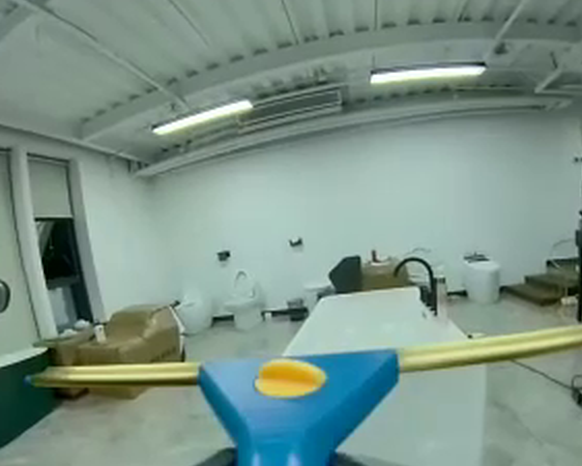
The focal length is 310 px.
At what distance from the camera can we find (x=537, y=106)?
3.670 metres

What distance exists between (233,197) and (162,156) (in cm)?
130.0

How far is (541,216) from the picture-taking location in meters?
3.729

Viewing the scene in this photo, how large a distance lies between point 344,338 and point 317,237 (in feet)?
9.989

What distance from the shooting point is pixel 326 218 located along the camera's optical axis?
4.330 metres

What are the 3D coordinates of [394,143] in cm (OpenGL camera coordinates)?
(136.9, 122.1, -414.6)

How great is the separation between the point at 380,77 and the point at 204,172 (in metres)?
2.810

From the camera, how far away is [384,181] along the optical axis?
13.693 feet

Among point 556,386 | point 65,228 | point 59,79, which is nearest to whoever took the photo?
point 556,386

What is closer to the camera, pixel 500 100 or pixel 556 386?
pixel 556 386

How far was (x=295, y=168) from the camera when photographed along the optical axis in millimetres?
4415

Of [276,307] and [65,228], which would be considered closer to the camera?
[65,228]

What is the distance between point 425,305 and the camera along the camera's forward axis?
1.703m

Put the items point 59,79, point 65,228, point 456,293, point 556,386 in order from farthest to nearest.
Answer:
point 456,293 → point 65,228 → point 59,79 → point 556,386

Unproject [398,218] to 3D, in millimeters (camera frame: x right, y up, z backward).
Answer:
(1435, 223, -4132)

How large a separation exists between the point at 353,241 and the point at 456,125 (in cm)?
212.0

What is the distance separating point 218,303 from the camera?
464.1 cm

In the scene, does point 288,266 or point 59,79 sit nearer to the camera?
point 59,79

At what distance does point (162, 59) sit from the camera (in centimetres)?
266.5

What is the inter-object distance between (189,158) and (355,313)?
3442 millimetres

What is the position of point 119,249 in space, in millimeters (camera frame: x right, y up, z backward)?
(-2301, -154, -3917)

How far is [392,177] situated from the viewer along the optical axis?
415.2 cm

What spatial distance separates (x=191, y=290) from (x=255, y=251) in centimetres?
115.1
